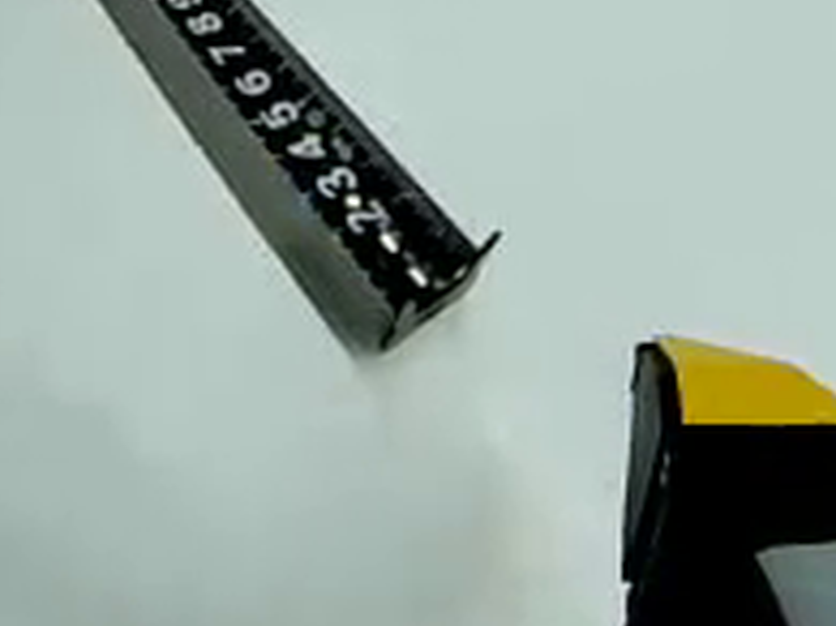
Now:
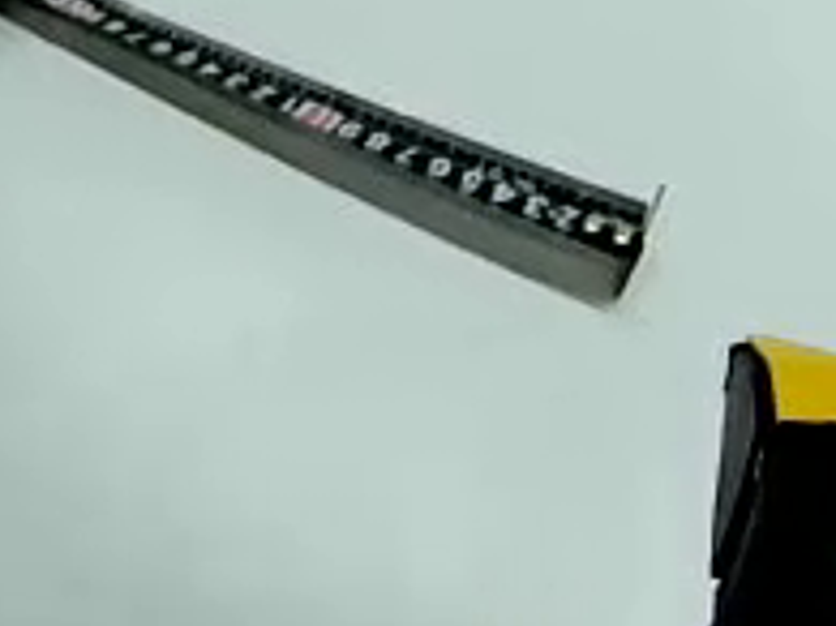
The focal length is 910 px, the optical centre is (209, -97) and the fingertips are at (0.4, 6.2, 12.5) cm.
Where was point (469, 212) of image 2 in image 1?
[261, 154]
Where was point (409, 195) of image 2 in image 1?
[206, 101]
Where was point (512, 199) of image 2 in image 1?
[315, 160]
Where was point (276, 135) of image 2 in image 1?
out of view
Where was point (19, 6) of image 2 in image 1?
out of view
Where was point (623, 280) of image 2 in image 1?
[396, 333]
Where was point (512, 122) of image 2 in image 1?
[378, 66]
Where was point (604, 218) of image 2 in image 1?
[411, 241]
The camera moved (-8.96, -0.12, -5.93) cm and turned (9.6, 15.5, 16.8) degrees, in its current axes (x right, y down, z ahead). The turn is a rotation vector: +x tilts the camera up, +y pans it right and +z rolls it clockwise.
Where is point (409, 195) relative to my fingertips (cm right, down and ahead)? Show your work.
Match in image 1: (206, 101)
Lens distortion: large, but it mostly cancels out here
Without the rotation = (206, 101) rotated by (-9.6, -15.5, -16.8) degrees = (37, 305)
Shift in x = 37 - 409 = -372 px
Pixels from centre = 37 - 209 = -172 px
Depth = (focal length * move right - pixels from centre * move ahead) / shift = (910 * (-8.96) - (-172) * (-5.93)) / (-372) = (-8153.6 - 1019.96) / (-372) = -9173.56 / (-372) = 24.7 cm
Right of the camera ~ 5.7 cm
Down from the camera ~ 8.3 cm
From the fingertips = (right, down, depth) - fingertips = (5.7, 8.3, 24.7) - (0.4, 6.2, 12.5) = (5.3, 2.1, 12.2) cm
Between the fingers? no
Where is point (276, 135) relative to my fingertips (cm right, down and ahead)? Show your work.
Match in image 1: out of view, so can't triangulate
Estimated depth ~ 26.0 cm
Right of the camera ~ 2.0 cm
Down from the camera ~ 6.8 cm
From the fingertips = (right, down, depth) - fingertips = (2.0, 6.8, 26.0) - (0.4, 6.2, 12.5) = (1.6, 0.6, 13.5) cm
Between the fingers? no
